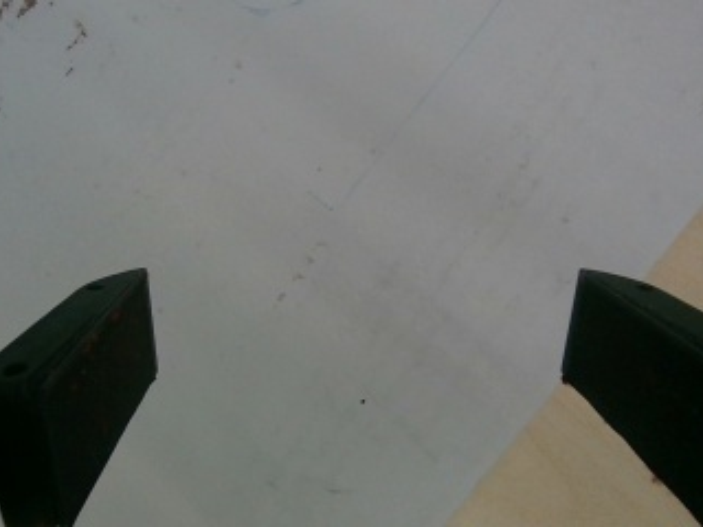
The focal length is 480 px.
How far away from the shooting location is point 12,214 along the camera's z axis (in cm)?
22.0

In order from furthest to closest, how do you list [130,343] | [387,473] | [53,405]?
[387,473] > [130,343] > [53,405]

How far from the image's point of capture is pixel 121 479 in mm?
209

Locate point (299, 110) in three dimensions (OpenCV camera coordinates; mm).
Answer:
(-24, -71, 221)

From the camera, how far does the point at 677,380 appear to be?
7.3 cm

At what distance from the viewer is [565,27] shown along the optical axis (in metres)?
0.223

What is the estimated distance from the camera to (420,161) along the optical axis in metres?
0.219

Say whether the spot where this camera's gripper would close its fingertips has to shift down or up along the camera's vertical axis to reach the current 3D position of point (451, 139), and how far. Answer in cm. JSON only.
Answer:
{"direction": "up", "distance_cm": 6.2}

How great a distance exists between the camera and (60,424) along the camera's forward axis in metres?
0.060

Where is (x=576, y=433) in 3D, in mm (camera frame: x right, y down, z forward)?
(102, 78, 226)

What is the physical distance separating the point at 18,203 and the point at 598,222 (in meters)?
0.270

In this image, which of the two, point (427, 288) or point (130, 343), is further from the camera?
point (427, 288)

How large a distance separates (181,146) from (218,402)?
0.121 metres

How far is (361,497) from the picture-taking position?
0.681 ft

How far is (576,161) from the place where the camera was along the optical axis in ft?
0.715

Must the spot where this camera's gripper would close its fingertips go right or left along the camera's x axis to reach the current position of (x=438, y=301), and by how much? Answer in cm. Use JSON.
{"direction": "right", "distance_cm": 3.8}

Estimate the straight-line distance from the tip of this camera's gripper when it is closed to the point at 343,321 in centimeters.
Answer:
10.2

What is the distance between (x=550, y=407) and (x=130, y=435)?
0.633ft

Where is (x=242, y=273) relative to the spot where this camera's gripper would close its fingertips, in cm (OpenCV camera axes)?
(-5.0, -0.2, 10.3)

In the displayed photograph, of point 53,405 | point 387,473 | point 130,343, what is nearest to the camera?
point 53,405

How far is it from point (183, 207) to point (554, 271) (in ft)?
0.555

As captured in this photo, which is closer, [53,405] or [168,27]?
[53,405]

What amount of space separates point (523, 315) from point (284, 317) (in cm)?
10.5

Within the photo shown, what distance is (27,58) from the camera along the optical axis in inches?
8.88

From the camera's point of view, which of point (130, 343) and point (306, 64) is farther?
point (306, 64)

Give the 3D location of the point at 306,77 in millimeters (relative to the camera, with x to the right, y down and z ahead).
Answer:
(-21, -87, 222)

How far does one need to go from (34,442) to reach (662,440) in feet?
0.296
